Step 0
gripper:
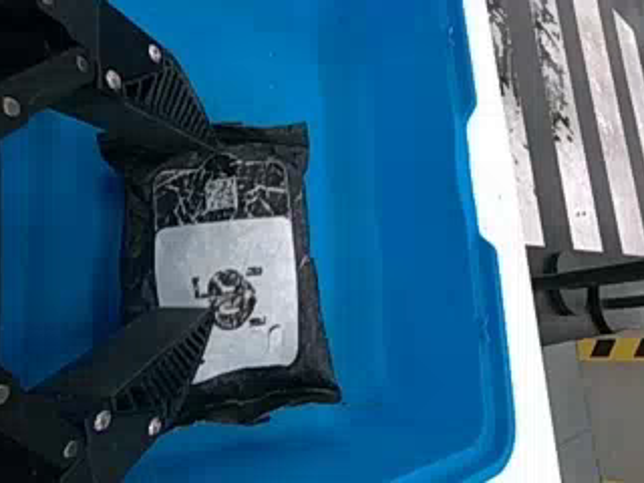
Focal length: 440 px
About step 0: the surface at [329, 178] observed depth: 0.28 meters
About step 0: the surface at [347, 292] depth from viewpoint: 0.27 meters
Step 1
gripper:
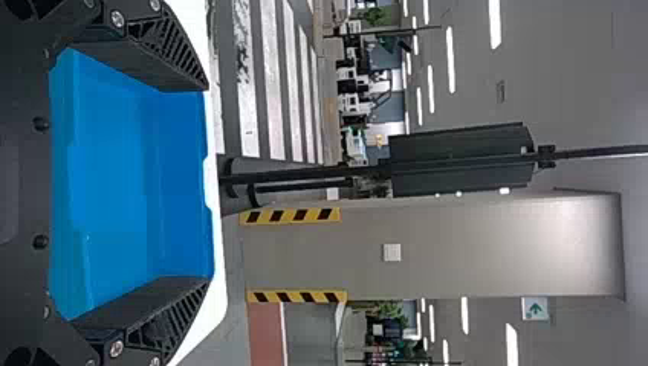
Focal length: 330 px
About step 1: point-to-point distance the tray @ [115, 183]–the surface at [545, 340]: 4.11 meters
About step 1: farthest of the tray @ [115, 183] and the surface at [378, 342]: the surface at [378, 342]
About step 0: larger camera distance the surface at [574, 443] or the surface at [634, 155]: the surface at [634, 155]
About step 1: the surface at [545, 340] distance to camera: 3.31 meters
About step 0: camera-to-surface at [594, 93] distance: 2.85 meters
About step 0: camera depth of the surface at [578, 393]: 1.90 meters
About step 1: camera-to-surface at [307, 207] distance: 2.65 meters
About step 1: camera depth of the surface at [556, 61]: 2.88 meters
